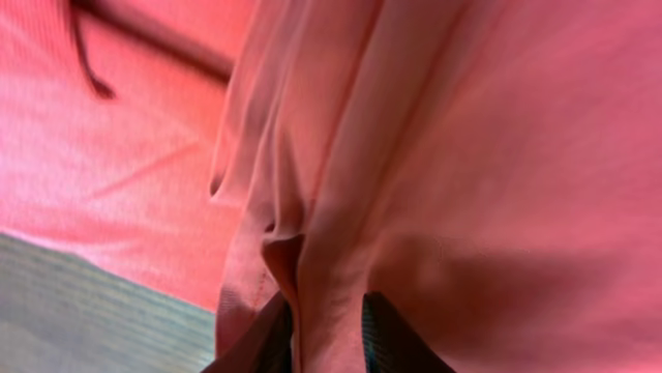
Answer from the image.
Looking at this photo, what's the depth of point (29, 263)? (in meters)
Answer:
It's 0.146 m away.
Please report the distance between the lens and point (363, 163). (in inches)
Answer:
Depth: 3.4 in.
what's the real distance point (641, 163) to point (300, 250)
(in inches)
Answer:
Around 3.5 in.
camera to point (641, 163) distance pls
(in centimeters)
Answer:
That's 8.0 cm.
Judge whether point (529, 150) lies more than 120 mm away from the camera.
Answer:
no
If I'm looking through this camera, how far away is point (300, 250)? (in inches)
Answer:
It's about 3.9 in away.
